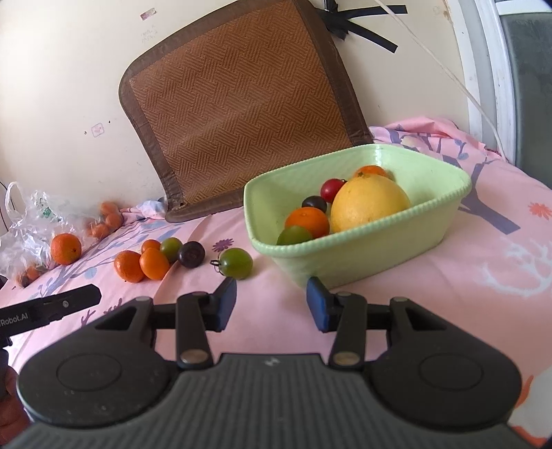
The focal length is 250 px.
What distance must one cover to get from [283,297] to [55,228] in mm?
558

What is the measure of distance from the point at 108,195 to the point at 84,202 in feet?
0.31

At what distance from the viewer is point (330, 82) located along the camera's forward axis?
365 millimetres

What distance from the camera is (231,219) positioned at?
34.0 cm

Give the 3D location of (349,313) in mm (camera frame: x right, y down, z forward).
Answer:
(28, 32, 82)

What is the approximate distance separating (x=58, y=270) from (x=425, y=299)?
57.9 cm

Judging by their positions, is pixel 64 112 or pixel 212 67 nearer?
pixel 212 67

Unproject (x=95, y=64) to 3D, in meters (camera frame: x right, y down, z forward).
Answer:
(-0.362, -0.328, 0.369)

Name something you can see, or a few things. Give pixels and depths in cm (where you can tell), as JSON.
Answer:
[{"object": "dark tomato", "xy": [315, 201]}, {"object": "green basket", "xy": [365, 252], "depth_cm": 15.2}, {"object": "green fruit", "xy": [294, 235], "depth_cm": 19.1}, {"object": "red tomato", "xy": [332, 188]}, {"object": "green tomato", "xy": [236, 263], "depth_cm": 21.2}, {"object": "large yellow citrus", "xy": [369, 201], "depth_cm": 16.4}]

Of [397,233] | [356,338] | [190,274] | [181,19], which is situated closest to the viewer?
[356,338]

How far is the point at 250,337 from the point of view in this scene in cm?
16.0

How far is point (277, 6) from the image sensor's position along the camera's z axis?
1.018 feet

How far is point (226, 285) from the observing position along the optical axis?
0.12 metres

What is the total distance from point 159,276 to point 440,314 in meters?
0.25

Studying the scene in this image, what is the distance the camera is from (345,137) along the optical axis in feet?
1.34

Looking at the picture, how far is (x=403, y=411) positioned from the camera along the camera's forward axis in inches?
1.36

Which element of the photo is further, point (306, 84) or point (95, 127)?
point (95, 127)

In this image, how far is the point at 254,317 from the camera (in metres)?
0.17
